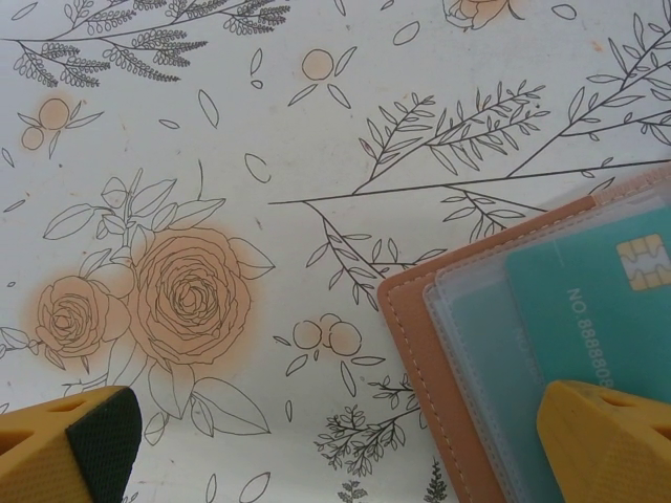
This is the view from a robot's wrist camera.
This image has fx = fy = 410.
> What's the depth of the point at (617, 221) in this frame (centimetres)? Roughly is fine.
Relative to the camera, the point at (617, 221) sits at a depth of 9 cm.
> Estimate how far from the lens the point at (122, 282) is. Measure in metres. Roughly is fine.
The point at (122, 282) lies at roughly 0.13 m from the camera.
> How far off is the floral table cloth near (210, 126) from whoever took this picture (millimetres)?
Seen from the camera, the floral table cloth near (210, 126) lies at a depth of 124 mm.
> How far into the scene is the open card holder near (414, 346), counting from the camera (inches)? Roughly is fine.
The open card holder near (414, 346) is at a depth of 4 in.
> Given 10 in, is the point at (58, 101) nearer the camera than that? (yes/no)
Yes.
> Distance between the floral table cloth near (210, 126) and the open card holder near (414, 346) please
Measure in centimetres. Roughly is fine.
A string stretched from the floral table cloth near (210, 126) to the open card holder near (414, 346) would measure 9 cm.
